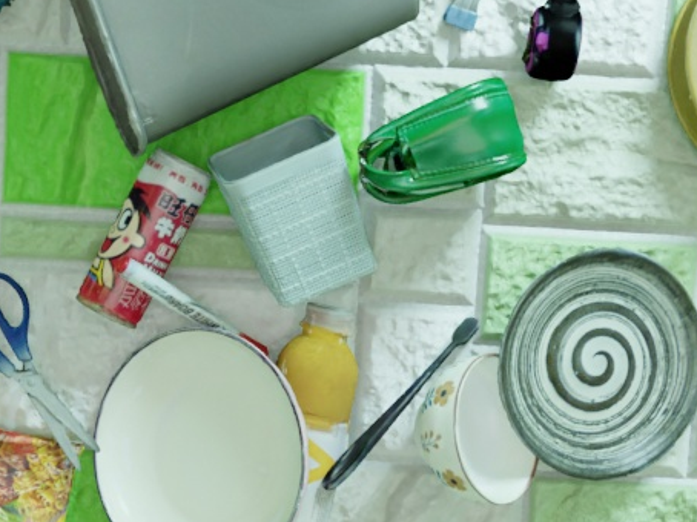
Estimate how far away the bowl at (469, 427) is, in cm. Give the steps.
Edges: (454, 361), (507, 504)
True span ≈ 11.6 cm
Apparent span = √((507 − 454)² + (504 − 361)²) = 153 px
Focal length ≈ 1410 px
Distance = focal length × true span / apparent span = 1410 × 11.6 / 153 = 106.9 cm
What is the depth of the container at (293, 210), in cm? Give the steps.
Edges: (263, 131), (332, 292)
True span ≈ 13.0 cm
Apparent span = √((332 − 263)² + (292 − 131)²) = 175 px
Distance = focal length × true span / apparent span = 1410 × 13.0 / 175 = 104.7 cm
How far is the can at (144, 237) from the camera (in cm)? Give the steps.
Edges: (183, 159), (105, 315)
True span ≈ 13.4 cm
Apparent span = √((183 − 105)² + (315 − 159)²) = 174 px
Distance = focal length × true span / apparent span = 1410 × 13.4 / 174 = 108.6 cm
